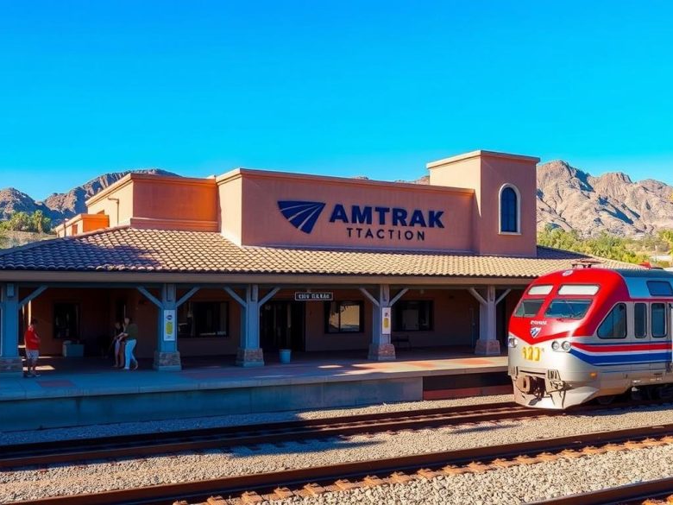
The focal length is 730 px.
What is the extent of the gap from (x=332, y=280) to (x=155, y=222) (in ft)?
21.5

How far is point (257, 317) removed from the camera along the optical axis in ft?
62.0

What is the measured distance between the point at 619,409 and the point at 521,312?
2905 mm

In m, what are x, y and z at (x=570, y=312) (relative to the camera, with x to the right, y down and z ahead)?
(4.62, 1.17, 14.47)

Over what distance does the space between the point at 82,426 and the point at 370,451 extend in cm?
579

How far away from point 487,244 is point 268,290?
8.40 meters

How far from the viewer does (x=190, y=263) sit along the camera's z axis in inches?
705

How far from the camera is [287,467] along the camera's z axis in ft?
34.4

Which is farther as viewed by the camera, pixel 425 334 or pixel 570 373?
pixel 425 334

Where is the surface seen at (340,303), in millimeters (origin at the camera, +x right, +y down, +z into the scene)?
(125, 1658, 23845)

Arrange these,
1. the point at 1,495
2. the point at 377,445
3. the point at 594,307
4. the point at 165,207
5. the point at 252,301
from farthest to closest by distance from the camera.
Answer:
the point at 165,207, the point at 252,301, the point at 594,307, the point at 377,445, the point at 1,495

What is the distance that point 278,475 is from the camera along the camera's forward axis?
931cm

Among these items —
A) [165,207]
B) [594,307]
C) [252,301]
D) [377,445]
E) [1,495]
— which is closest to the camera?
[1,495]

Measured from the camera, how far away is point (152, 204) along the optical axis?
22.4 meters

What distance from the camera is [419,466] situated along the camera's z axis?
403 inches

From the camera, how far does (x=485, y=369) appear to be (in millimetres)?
18246

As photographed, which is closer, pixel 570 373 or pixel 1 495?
pixel 1 495

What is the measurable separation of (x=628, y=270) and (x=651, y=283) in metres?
0.64

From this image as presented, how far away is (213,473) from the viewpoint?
10074 mm

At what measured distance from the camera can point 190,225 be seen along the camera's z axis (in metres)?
22.8

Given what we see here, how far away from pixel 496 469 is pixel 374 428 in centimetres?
313

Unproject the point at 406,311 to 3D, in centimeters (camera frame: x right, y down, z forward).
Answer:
(240, 200, 2503)

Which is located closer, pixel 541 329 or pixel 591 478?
pixel 591 478
